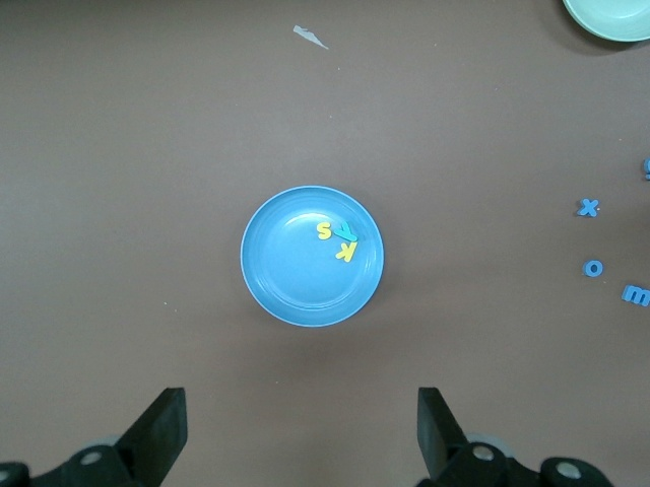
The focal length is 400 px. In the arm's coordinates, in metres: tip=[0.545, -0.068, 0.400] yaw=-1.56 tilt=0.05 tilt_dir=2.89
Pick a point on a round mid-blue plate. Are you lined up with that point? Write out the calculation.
Round mid-blue plate: pixel (312, 248)
Going straight down, the gripper lands at: (325, 252)
Offset right in the picture ≈ -0.018 m
Offset up in the picture ≈ 0.007 m
Picture right, in the arm's axes = (cos(yaw), sin(yaw)) = (cos(-1.56), sin(-1.56)) = (0.011, -1.000)
Picture up, in the arm's axes = (-sin(yaw), cos(yaw)) = (1.000, 0.011)
Move = offset right × picture right + offset up × picture up = -0.018 × (0.011, -1.000) + 0.007 × (1.000, 0.011) = (0.007, 0.018) m
Target = tip + move = (0.545, -0.068) + (0.007, 0.018) = (0.552, -0.050) m
Length of the move = √(0.007² + 0.018²) = 0.019 m
Lined up (within 0.02 m)? 0.019 < 0.02, so yes
